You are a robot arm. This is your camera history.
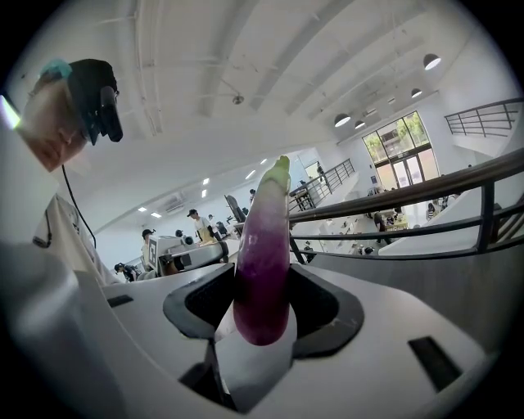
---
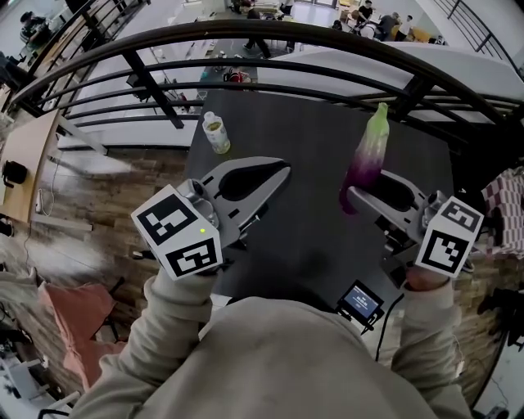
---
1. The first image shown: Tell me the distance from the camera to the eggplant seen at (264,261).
Roughly 0.09 m
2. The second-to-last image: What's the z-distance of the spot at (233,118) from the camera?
Roughly 2.88 m
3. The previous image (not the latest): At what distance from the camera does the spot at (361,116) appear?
Roughly 4.07 m
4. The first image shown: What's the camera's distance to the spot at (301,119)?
Roughly 4.20 m
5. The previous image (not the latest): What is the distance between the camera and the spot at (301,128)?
Roughly 4.19 m
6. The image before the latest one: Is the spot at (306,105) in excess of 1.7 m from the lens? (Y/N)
Y
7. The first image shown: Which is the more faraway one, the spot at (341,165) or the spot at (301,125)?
The spot at (341,165)
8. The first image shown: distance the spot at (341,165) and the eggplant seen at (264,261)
Roughly 6.83 m
